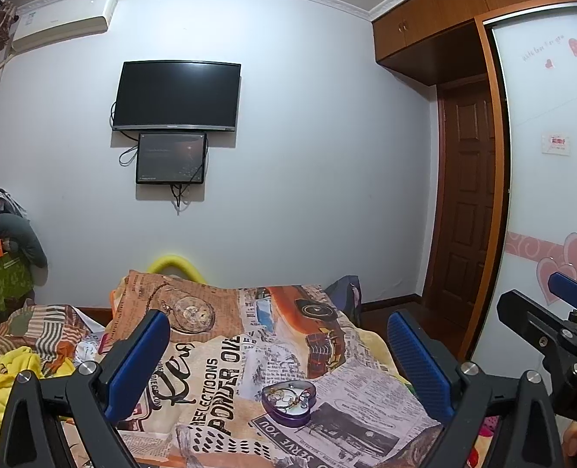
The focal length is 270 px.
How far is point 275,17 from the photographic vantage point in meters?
1.390

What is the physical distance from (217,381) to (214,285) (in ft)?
3.878

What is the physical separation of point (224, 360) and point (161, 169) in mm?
1156

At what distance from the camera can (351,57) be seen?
5.366 feet

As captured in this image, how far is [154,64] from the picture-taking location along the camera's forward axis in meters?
1.155

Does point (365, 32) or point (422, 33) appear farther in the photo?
point (365, 32)

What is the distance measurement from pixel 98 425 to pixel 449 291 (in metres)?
2.344

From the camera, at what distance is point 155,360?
8.5 cm

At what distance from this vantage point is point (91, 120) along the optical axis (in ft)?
3.746

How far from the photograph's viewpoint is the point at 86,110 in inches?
43.79

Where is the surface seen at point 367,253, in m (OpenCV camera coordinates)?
(0.600, 0.148, 1.964)

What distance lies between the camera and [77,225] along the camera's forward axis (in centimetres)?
121.9

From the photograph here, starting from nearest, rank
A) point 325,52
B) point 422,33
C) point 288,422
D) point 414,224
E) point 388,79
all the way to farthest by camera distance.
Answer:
1. point 288,422
2. point 422,33
3. point 325,52
4. point 388,79
5. point 414,224

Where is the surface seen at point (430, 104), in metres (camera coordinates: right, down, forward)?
(1.307, -1.181, 1.969)

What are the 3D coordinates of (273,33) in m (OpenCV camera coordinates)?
(-0.089, -1.354, 1.417)

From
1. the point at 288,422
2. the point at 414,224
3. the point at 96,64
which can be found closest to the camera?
the point at 288,422

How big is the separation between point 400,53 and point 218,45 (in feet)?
4.149

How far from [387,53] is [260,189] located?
1.440 meters

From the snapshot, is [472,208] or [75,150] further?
[472,208]

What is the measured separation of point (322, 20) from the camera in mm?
1500

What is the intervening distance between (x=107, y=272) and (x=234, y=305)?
1.003 meters

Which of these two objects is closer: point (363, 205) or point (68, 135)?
point (68, 135)

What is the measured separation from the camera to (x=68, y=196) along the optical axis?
1166 millimetres
